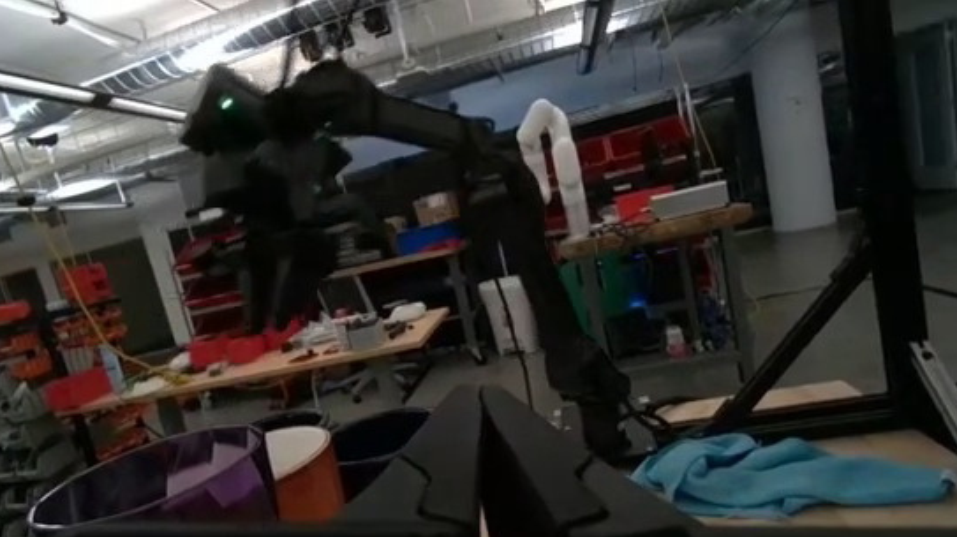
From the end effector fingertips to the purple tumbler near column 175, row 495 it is 15.6 cm.
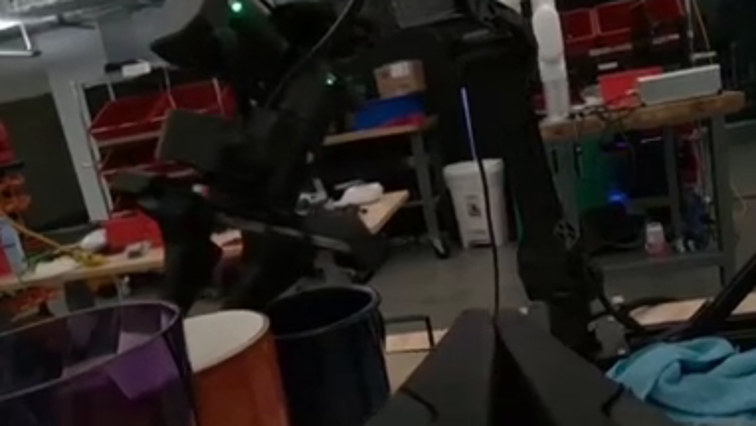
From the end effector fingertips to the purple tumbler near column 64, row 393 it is 15.4 cm.
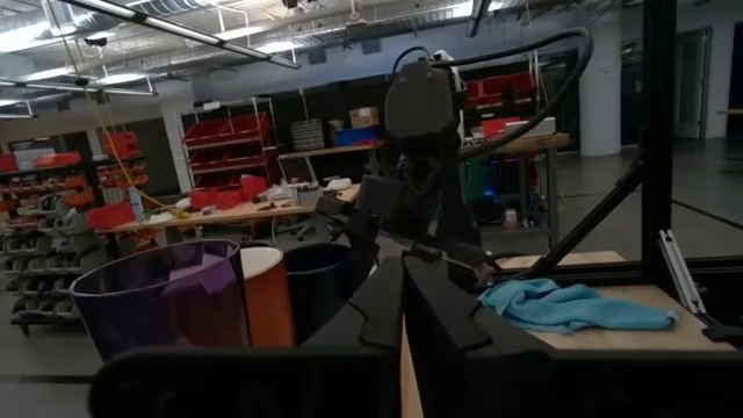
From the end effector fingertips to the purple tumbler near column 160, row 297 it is 14.6 cm.
